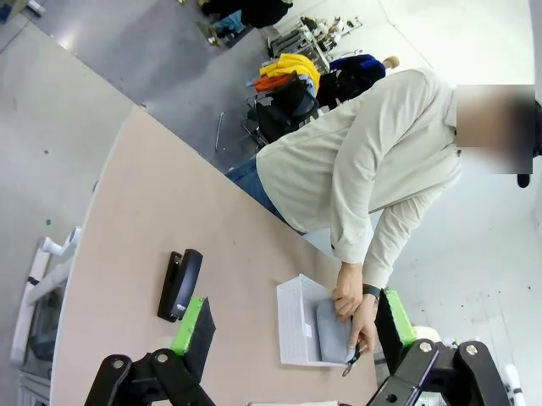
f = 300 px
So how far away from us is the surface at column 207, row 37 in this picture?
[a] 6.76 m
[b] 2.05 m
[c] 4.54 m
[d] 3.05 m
d
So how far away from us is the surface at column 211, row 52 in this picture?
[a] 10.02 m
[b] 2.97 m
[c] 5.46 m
b
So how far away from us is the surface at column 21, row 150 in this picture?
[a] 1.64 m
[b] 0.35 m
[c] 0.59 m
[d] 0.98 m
d
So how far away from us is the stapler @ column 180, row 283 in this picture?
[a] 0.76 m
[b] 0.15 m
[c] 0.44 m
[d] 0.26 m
c
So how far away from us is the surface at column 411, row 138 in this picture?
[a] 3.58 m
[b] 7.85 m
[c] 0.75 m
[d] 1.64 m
c
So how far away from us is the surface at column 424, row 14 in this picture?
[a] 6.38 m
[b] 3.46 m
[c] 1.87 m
b
